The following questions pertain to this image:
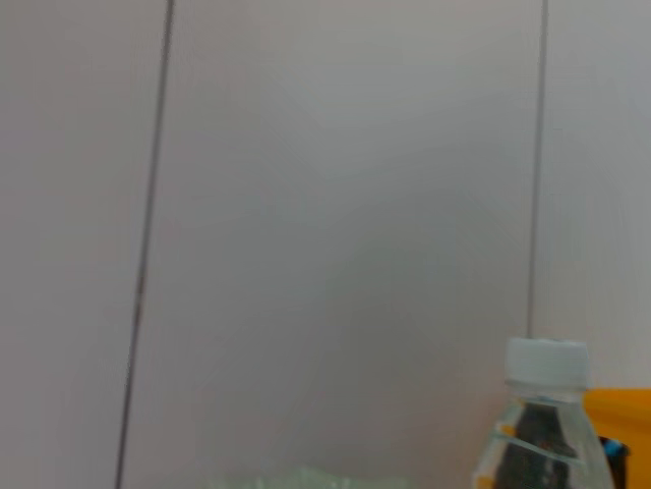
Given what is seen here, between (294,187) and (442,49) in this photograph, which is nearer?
(294,187)

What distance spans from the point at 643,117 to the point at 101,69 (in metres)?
0.623

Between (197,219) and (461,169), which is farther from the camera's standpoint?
(461,169)

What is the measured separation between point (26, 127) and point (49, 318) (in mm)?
143

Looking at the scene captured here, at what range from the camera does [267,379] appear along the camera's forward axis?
533 millimetres

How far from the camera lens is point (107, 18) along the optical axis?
494mm

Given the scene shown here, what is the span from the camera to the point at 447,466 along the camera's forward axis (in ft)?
1.986

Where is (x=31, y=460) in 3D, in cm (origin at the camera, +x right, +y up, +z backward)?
(-21.1, -15.7, -46.0)

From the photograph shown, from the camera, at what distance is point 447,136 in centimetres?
62.5

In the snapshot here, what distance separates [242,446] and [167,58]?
1.075ft

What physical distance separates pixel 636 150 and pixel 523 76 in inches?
7.45

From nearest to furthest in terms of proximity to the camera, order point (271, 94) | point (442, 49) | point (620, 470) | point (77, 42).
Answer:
1. point (620, 470)
2. point (77, 42)
3. point (271, 94)
4. point (442, 49)

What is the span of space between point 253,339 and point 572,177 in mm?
408

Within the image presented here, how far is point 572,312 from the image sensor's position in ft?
2.248

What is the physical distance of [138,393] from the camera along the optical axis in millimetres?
491

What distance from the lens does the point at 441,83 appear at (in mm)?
625

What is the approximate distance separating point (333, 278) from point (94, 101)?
248 mm

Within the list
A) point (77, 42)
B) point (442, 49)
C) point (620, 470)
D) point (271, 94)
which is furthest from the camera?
point (442, 49)

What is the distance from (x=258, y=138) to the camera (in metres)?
0.541

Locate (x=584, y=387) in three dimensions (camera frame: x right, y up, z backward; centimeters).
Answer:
(10.4, -5.5, -24.6)

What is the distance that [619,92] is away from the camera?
0.739 metres

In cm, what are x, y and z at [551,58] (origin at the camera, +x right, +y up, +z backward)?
(25.7, 20.8, -69.1)

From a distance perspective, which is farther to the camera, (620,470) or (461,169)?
(461,169)
